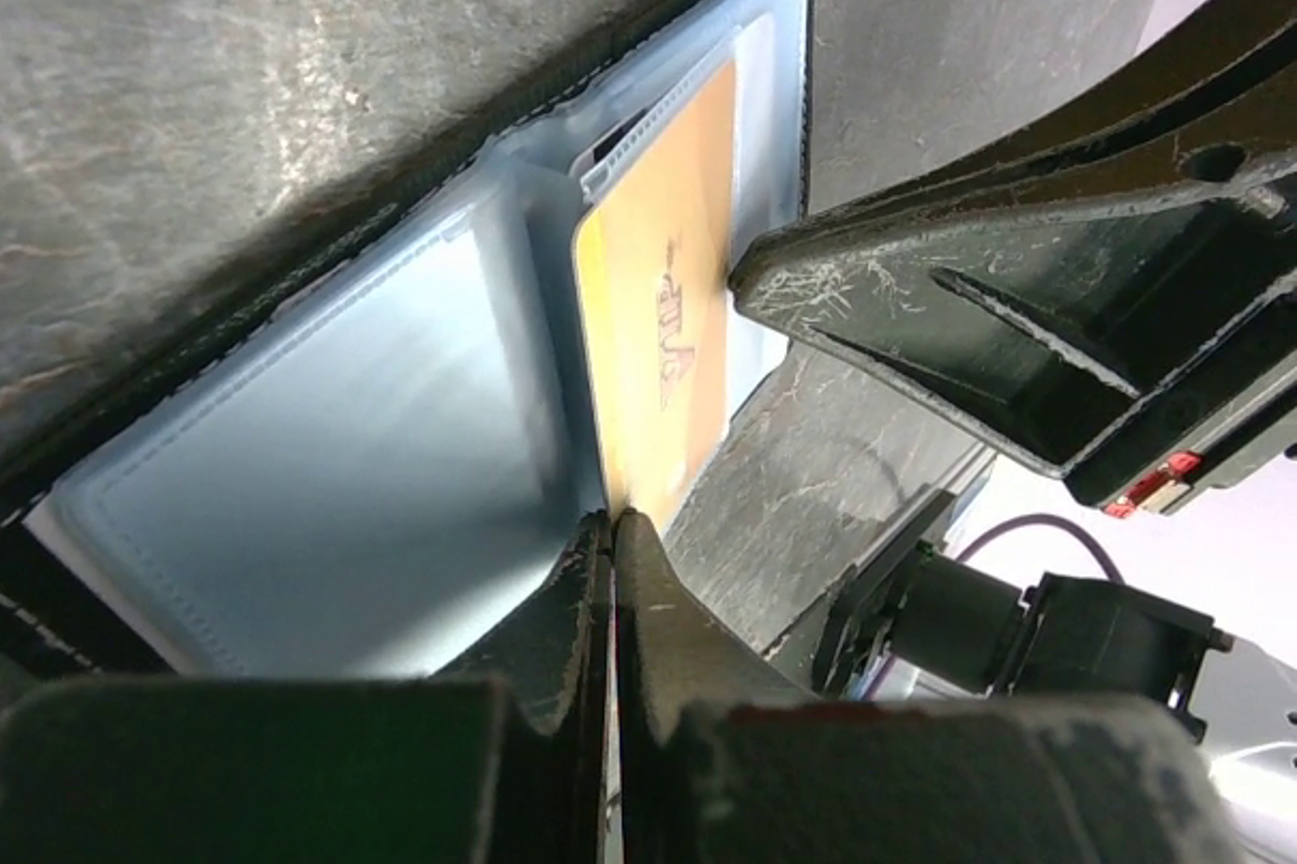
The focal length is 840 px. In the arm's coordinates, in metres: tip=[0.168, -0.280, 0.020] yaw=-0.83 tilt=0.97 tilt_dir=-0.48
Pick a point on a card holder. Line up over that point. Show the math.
Card holder: pixel (198, 534)
Going straight down, the gripper lands at: (548, 509)
Error right in the picture ≈ -0.063 m
Error up in the picture ≈ 0.041 m (measured in the arm's xy plane; from this camera angle, the point appears below the landing spot)
Picture right, in the arm's axes = (cos(yaw), sin(yaw)) = (cos(-0.83), sin(-0.83)) = (0.675, -0.738)
Picture up, in the arm's axes = (-sin(yaw), cos(yaw)) = (0.738, 0.675)
Move = error right × picture right + error up × picture up = -0.063 × (0.675, -0.738) + 0.041 × (0.738, 0.675) = (-0.012, 0.074) m
New position = tip + move = (0.168, -0.280) + (-0.012, 0.074) = (0.156, -0.206) m
Length of the move = √((-0.012)² + 0.074²) = 0.075 m
Already lined up (within 0.02 m)? 0.075 ≥ 0.02, so no
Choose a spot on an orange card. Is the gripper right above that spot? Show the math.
Orange card: pixel (650, 249)
Going straight down, the gripper lands at: (548, 509)
Error right in the picture ≈ 0.010 m
Error up in the picture ≈ 0.051 m
Picture right, in the arm's axes = (cos(yaw), sin(yaw)) = (cos(-0.83), sin(-0.83)) = (0.675, -0.738)
Picture up, in the arm's axes = (-sin(yaw), cos(yaw)) = (0.738, 0.675)
Move = error right × picture right + error up × picture up = 0.010 × (0.675, -0.738) + 0.051 × (0.738, 0.675) = (0.044, 0.027) m
New position = tip + move = (0.168, -0.280) + (0.044, 0.027) = (0.212, -0.253) m
Length of the move = √(0.044² + 0.027²) = 0.052 m
Lined up (within 0.02 m)? 0.052 ≥ 0.02, so no
